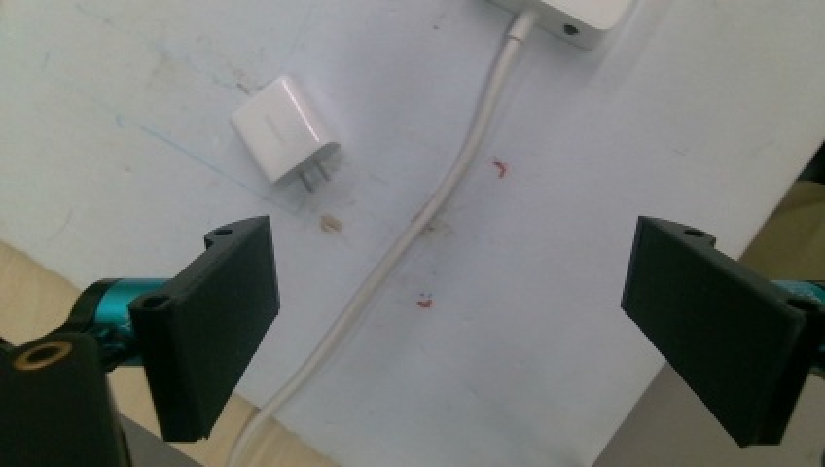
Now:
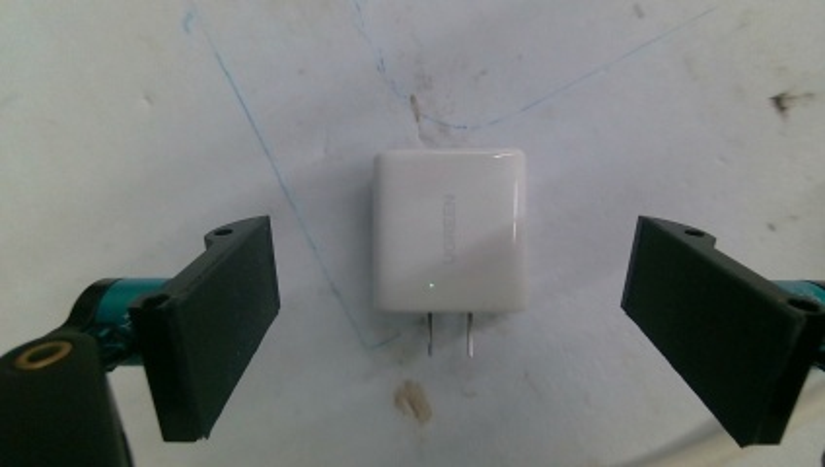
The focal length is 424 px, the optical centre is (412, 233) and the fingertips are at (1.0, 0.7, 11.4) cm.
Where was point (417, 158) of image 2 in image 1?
[246, 108]
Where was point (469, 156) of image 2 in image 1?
[266, 91]
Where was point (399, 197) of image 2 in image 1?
[249, 130]
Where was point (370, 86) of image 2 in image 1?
[217, 93]
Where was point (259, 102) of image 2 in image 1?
[176, 135]
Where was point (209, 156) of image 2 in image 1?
[171, 177]
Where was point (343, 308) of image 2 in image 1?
[273, 203]
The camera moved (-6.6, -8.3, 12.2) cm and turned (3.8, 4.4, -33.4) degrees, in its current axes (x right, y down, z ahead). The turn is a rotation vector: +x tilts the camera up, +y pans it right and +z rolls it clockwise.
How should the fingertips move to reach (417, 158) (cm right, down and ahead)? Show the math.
Match in image 1: (246, 108)
Lens distortion: small
With the camera's turn undone = (246, 108) rotated by (-3.8, -4.4, 33.4) degrees = (303, 54)
Parallax in x = 303 − 417 = -114 px
Pixels from centre = 303 − 412 = -109 px
Depth = (focal length × move right − pixels from centre × move ahead) / parallax = (424 × (-6.6) − (-109) × 12.2) / (-114) = (-2798.4 − (-1329.8)) / (-114) = -1468.6 / (-114) = 12.9 cm
Right of the camera = (x − centre x) × depth / focal length = (417 − 412) × 12.9 / 424 = 0.2 cm
Down from the camera = (y − centre y) × depth / focal length = (158 − 233) × 12.9 / 424 = -2.3 cm
Offset = (right, down, depth) − fingertips = (0.2, -2.3, 12.9) − (1.0, 0.7, 11.4) = (-0.8, -3.0, 1.5) cm
Is that point where the fingertips would close? no
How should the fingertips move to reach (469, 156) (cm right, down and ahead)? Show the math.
Match in image 1: (266, 91)
Lens distortion: small
With the camera's turn undone = (266, 91) rotated by (-3.8, -4.4, 33.4) degrees = (330, 52)
Parallax in x = 330 − 469 = -139 px
Pixels from centre = 330 − 412 = -82 px
Depth = (focal length × move right − pixels from centre × move ahead) / parallax = (424 × (-6.6) − (-82) × 12.2) / (-139) = (-2798.4 − (-1000.4)) / (-139) = -1798 / (-139) = 12.9 cm
Right of the camera = (x − centre x) × depth / focal length = (469 − 412) × 12.9 / 424 = 1.7 cm
Down from the camera = (y − centre y) × depth / focal length = (156 − 233) × 12.9 / 424 = -2.3 cm
Offset = (right, down, depth) − fingertips = (1.7, -2.3, 12.9) − (1.0, 0.7, 11.4) = (0.7, -3.0, 1.5) cm
Is that point where the fingertips would close? no
